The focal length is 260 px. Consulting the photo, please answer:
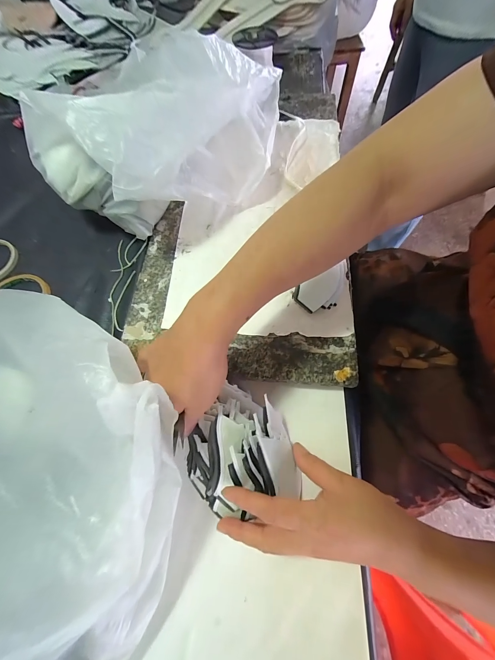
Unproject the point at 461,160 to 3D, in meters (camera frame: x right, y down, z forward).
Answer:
(0.148, -0.117, 0.181)

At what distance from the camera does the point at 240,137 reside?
370 millimetres

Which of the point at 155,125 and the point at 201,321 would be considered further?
the point at 155,125

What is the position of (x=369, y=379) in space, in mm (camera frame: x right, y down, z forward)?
(209, 85, 449)

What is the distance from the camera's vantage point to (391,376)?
1.328 feet

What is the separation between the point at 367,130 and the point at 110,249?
210.8cm

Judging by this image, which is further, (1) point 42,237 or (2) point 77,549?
(1) point 42,237

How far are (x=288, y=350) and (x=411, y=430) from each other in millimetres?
232

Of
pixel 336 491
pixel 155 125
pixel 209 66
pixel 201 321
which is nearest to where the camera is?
pixel 201 321

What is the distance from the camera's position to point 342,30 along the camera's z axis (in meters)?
1.051

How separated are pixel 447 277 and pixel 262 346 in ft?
0.881

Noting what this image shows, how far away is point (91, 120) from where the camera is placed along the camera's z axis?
0.279 m

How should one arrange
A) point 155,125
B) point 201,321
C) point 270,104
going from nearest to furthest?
point 201,321 < point 155,125 < point 270,104

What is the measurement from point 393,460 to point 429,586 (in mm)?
207

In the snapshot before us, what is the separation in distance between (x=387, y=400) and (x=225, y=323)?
35.5cm

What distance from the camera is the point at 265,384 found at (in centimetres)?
33.5

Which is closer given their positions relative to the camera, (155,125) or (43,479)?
(43,479)

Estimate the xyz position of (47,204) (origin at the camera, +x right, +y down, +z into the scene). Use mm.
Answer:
(-345, -217, 453)

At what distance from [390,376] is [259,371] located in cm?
22.6

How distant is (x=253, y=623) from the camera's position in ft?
0.837

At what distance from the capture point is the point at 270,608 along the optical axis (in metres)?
0.259

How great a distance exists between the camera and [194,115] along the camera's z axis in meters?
0.333

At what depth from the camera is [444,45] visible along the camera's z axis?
0.566m
